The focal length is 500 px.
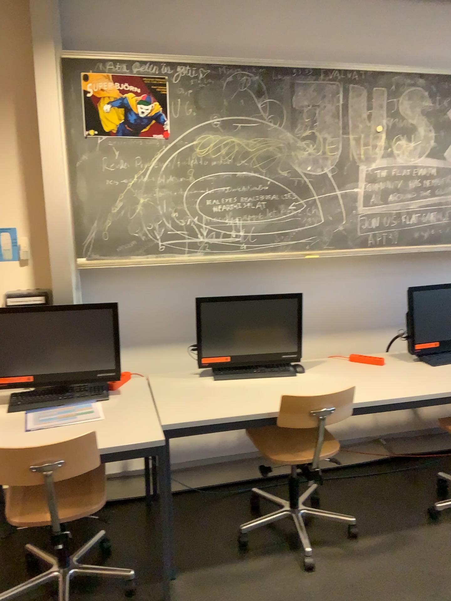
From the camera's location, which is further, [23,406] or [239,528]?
[239,528]

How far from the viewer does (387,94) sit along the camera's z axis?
2814 mm

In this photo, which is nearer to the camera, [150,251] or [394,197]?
[150,251]

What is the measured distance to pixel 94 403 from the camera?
2316 millimetres

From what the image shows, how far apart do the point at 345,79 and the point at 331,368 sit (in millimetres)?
1590

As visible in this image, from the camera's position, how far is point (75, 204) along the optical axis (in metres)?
2.53

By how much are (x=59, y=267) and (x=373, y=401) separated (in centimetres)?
168

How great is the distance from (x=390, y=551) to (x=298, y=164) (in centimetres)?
200

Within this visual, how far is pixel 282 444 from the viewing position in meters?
2.40

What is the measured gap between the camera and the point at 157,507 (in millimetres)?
2082

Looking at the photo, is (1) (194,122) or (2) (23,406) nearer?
(2) (23,406)

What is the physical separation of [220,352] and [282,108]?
4.45ft

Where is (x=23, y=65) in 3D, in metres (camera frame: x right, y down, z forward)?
(-1.05, -1.19, 2.60)

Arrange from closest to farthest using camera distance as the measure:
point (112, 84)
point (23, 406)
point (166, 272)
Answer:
1. point (23, 406)
2. point (112, 84)
3. point (166, 272)

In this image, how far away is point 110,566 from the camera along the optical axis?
7.32 ft

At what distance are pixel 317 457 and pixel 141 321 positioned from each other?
49.0 inches

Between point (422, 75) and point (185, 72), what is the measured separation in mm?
1383

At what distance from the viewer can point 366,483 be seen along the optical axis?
9.56ft

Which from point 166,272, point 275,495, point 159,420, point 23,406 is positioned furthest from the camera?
point 166,272

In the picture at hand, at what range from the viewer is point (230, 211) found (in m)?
2.71

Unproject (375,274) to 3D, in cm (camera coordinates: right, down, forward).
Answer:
(98, -12, 324)

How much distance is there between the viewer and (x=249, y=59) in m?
2.83

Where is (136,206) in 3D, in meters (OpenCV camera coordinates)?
(-0.46, -0.45, 2.59)
